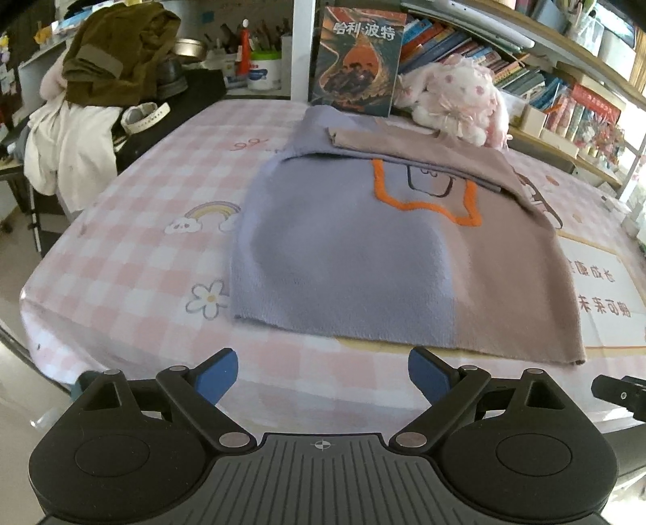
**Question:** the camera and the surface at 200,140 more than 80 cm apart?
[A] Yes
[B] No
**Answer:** B

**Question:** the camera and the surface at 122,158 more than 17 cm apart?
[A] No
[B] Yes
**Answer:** B

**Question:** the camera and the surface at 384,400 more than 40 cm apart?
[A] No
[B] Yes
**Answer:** A

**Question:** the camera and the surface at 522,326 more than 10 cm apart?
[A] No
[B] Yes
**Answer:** B

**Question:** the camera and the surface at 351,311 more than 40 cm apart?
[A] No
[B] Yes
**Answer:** A

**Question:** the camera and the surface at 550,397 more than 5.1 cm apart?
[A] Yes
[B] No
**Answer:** A

